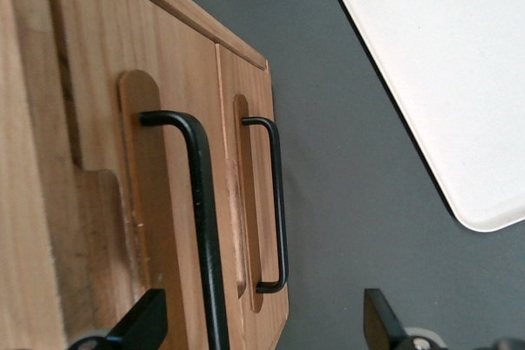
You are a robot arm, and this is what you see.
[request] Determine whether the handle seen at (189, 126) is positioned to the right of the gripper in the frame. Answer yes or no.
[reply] No
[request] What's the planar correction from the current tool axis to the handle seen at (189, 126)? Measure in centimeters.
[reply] Move 3.6 centimeters to the left and 7.7 centimeters up.
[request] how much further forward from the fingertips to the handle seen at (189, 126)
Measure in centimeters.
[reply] Estimated 2.0 centimeters.
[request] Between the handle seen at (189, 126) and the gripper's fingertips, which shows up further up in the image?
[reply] The handle seen at (189, 126) is further up in the image.
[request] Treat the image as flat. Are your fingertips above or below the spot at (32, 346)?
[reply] The fingertips appear above the spot at (32, 346) in the image.
